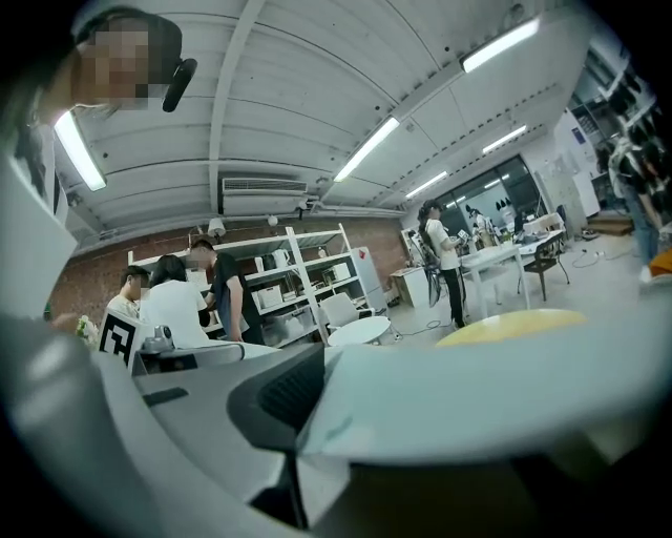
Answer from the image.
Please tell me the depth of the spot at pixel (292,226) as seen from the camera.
I'd estimate 298.8 centimetres.

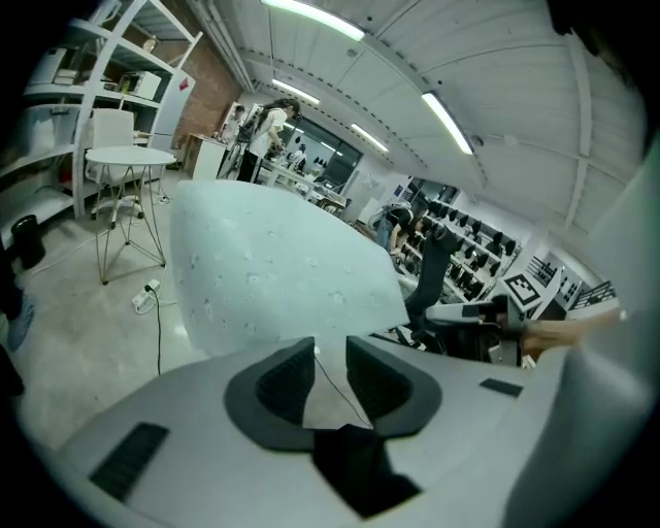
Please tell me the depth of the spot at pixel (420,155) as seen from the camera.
I'd estimate 336.8 centimetres.

